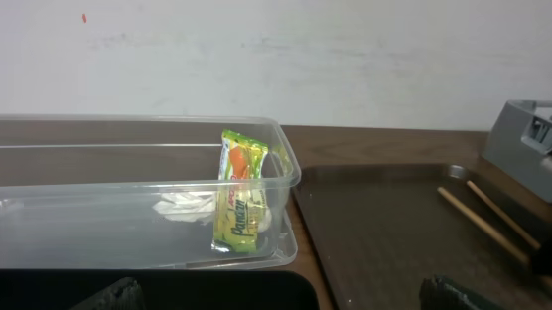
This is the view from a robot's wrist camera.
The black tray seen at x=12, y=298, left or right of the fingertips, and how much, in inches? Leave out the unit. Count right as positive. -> -8.0
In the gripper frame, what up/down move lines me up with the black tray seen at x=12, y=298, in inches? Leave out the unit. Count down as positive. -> 4.5
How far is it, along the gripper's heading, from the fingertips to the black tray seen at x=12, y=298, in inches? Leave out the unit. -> 4.2
